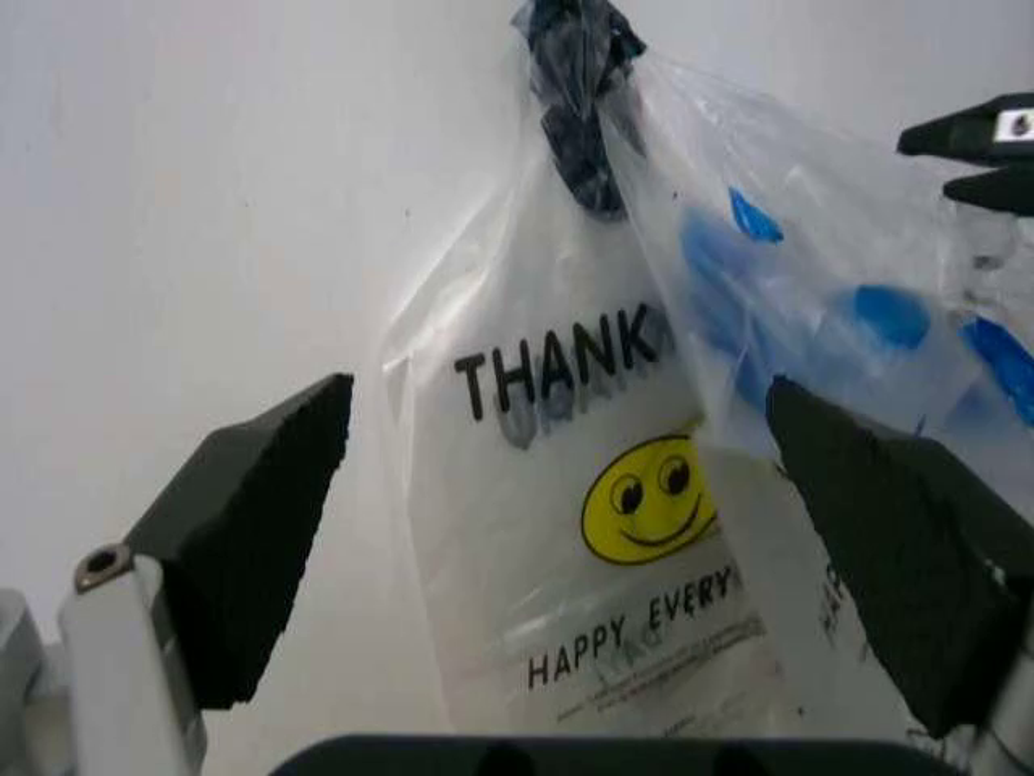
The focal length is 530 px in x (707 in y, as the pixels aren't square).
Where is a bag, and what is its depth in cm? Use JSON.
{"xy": [590, 610], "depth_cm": 33.3}
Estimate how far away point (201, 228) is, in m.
0.29
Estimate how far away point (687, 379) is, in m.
0.35
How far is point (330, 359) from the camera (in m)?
0.31
